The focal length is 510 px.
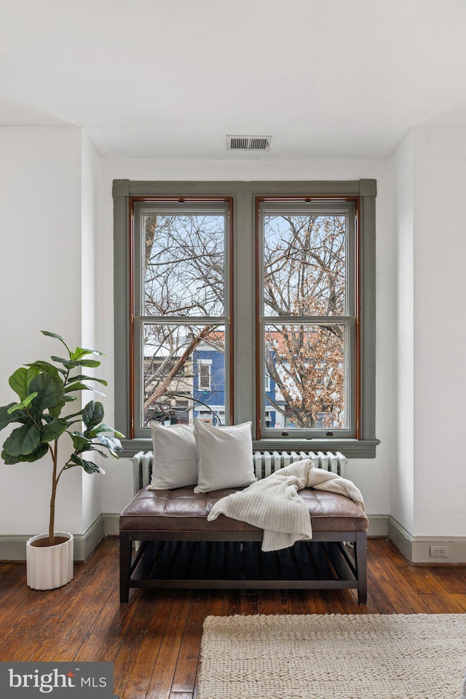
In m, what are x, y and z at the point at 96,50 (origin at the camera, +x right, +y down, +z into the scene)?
(-0.70, -1.53, 2.59)

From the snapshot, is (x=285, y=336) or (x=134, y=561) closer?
(x=134, y=561)

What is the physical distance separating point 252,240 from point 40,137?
1641mm

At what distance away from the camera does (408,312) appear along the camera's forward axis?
11.5 ft

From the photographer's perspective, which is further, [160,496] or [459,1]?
[160,496]

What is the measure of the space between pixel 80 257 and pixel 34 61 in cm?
117

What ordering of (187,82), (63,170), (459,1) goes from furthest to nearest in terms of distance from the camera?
(63,170) > (187,82) > (459,1)

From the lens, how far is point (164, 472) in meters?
3.29

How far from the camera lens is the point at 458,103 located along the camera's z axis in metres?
3.13

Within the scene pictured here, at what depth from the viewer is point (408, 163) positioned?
3512 mm

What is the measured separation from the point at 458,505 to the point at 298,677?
1.81 m

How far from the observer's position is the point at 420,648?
2330mm

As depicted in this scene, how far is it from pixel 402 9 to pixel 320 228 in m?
1.83

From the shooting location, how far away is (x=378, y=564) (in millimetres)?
3357

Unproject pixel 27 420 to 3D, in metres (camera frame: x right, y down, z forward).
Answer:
(-1.20, 0.41, 2.95)

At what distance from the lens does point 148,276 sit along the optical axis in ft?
13.2

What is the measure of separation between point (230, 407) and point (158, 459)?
0.83 meters

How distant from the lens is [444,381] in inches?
134

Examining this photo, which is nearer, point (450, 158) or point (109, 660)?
point (109, 660)

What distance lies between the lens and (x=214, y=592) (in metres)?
2.92

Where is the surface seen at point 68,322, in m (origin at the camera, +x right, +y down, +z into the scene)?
(-1.11, -0.18, 3.41)

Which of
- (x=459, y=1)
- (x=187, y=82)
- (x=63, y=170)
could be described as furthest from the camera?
(x=63, y=170)

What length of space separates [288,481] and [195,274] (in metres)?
1.78
